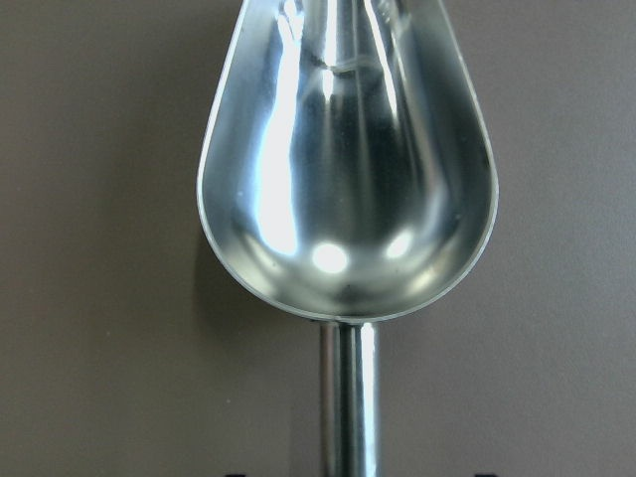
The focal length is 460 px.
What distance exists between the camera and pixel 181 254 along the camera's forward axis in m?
0.190

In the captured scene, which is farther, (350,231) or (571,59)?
(571,59)

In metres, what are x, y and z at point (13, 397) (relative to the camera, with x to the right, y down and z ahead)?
(-0.124, 0.065, 0.185)

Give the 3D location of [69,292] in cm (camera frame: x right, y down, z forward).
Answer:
(-10.3, 2.3, 18.9)

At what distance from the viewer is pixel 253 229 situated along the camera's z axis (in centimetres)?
15.4

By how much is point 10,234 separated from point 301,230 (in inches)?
4.99

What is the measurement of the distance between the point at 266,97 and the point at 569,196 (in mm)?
130

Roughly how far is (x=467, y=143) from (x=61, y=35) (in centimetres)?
17.8

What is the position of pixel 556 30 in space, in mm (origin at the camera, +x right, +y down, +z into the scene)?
(102, -90, 198)

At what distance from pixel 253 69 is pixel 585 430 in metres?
0.188

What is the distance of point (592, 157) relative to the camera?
19.2 centimetres

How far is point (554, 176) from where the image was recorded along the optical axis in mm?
192

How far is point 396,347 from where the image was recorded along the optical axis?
18.5 cm

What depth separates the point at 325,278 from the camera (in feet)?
0.509

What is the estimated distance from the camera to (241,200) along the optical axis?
6.09 inches

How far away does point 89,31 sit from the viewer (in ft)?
0.657

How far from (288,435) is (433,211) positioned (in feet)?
0.343

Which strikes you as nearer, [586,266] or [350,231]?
[350,231]

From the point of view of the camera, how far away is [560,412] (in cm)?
18.2

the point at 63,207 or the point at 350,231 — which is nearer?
the point at 350,231

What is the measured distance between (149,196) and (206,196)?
2.30 inches
